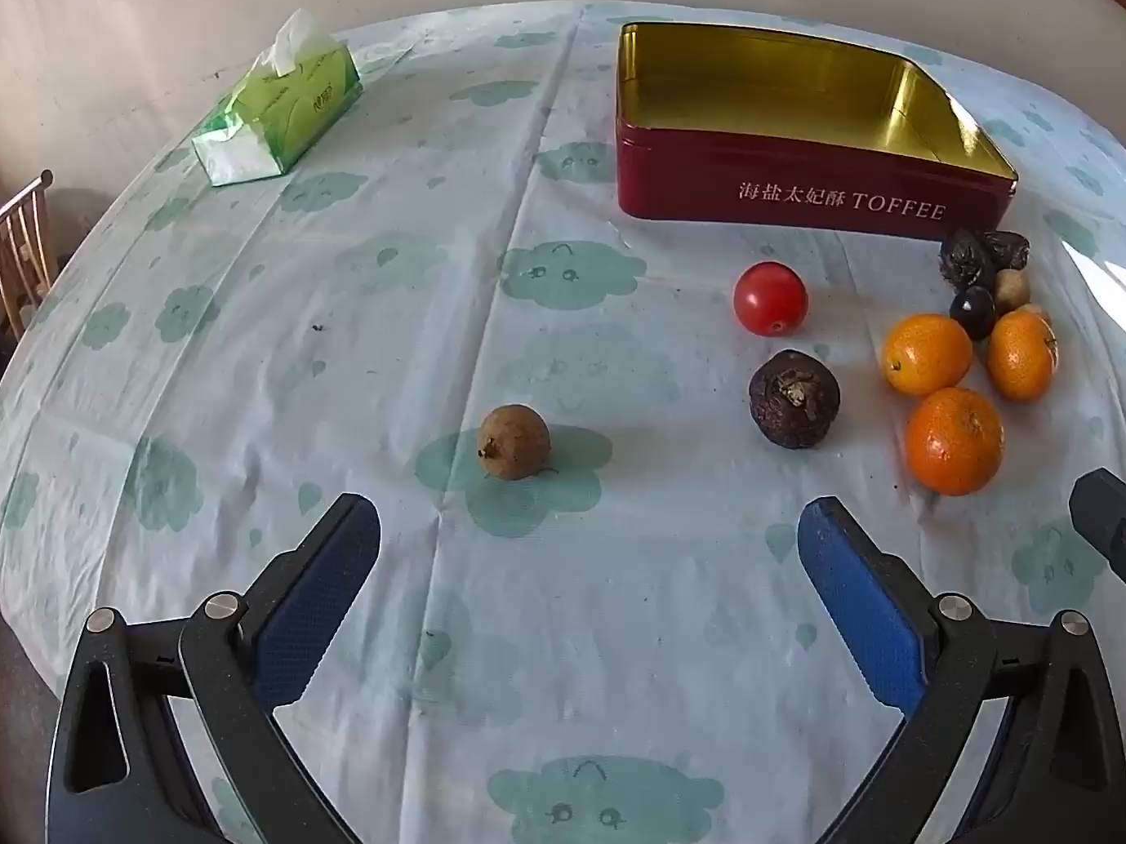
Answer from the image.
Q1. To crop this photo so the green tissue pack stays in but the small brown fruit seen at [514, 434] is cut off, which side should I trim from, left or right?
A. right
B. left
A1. A. right

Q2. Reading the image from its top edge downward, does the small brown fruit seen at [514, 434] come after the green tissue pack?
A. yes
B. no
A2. A. yes

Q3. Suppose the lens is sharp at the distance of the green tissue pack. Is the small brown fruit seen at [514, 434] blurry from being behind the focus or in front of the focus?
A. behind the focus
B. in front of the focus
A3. B. in front of the focus

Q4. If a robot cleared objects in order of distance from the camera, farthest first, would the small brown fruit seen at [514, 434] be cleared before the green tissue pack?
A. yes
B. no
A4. B. no

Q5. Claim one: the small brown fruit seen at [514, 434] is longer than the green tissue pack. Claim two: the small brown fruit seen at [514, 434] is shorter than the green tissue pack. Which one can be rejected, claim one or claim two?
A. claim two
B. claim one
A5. B. claim one

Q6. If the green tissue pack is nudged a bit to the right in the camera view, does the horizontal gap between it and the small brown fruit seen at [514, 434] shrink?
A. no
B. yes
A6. B. yes

